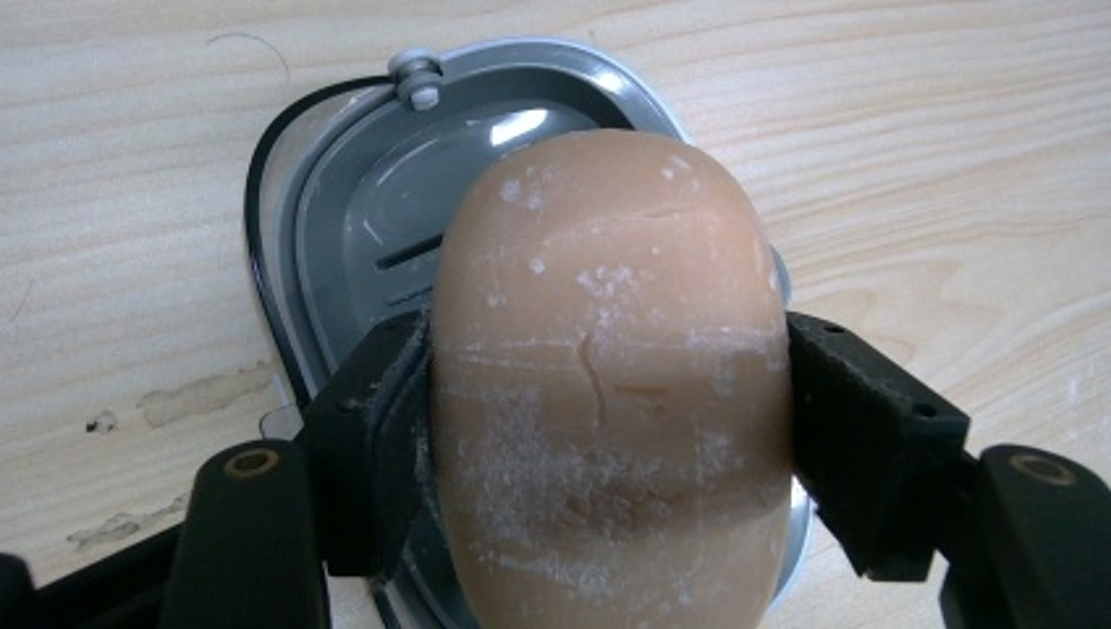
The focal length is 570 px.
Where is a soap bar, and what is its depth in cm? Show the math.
Location: (611, 370)
Endpoints: (433, 380), (787, 380)
Span in pixels = 787 - 433 = 354 px
Real span ≈ 5.3 cm
Depth = focal length × real span / span in pixels = 570 × 5.3 / 354 = 8.5 cm
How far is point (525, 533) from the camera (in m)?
0.080
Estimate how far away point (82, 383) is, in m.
0.134
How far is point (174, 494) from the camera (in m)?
0.136
